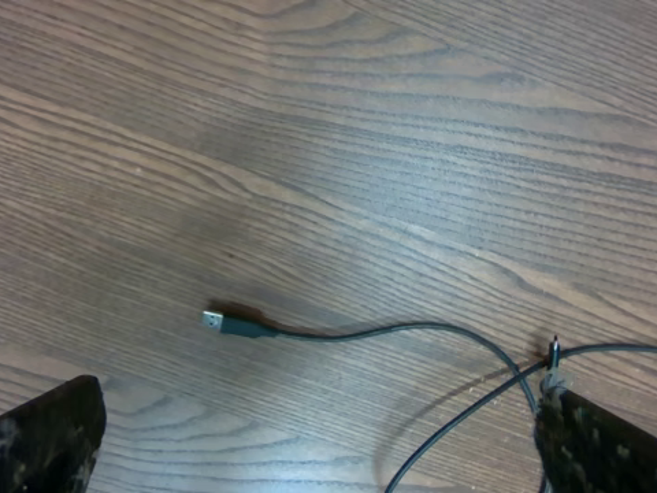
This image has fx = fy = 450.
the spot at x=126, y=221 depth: 293 millimetres
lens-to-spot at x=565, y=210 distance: 304 millimetres
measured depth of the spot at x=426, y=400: 310 millimetres
